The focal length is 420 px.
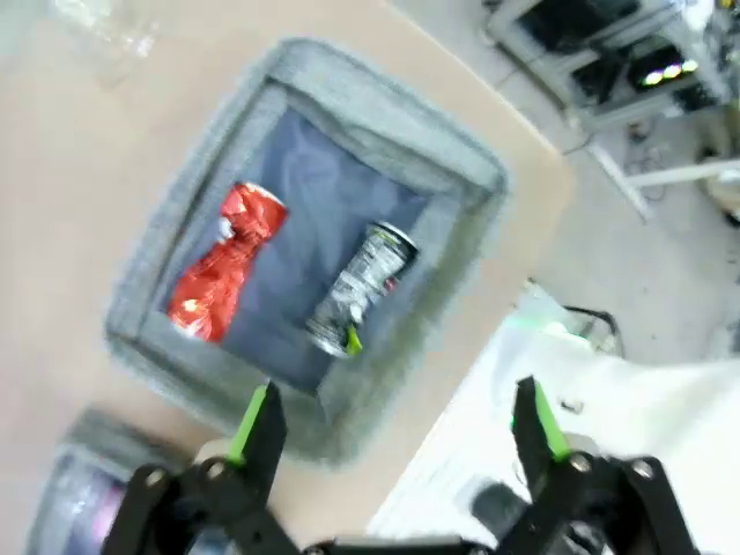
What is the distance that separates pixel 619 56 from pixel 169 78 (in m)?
1.37

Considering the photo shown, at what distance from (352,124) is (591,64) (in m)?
1.36

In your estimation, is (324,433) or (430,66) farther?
(430,66)

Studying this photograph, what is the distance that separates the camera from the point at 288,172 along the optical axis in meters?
0.35

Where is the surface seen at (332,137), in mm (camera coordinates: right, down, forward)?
(-37, -128, 348)

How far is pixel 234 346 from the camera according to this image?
0.34m

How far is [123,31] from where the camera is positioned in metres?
0.29

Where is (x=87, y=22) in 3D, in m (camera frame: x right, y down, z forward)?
(-0.279, -0.255, 0.279)

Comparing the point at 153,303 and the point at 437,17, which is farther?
the point at 437,17

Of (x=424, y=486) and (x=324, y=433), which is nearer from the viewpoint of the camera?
(x=324, y=433)

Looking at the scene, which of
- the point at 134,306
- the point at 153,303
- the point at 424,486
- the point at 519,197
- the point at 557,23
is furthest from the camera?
the point at 557,23

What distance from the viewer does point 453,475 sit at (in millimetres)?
596

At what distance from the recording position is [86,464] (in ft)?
0.96

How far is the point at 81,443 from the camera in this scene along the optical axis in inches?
9.90

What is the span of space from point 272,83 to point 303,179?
0.290 feet

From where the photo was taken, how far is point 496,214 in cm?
31.3

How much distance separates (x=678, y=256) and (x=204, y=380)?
2159 mm

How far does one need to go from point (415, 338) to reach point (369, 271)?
2.60 inches

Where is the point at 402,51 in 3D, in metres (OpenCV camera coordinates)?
(0.029, -0.234, 0.376)

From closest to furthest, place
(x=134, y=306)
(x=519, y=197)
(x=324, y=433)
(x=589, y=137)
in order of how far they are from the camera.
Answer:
(x=134, y=306) < (x=324, y=433) < (x=519, y=197) < (x=589, y=137)

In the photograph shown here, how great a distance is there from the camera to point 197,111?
1.066 feet

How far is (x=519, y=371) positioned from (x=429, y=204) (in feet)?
0.98

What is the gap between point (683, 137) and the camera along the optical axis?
178.1 centimetres
